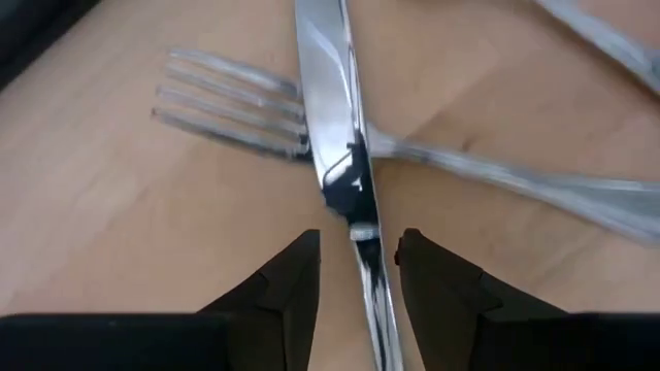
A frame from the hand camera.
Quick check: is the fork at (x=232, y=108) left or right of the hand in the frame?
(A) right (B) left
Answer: B
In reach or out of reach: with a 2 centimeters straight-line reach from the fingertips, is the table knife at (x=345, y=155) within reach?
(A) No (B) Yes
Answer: A
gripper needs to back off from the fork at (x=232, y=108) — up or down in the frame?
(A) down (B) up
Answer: A
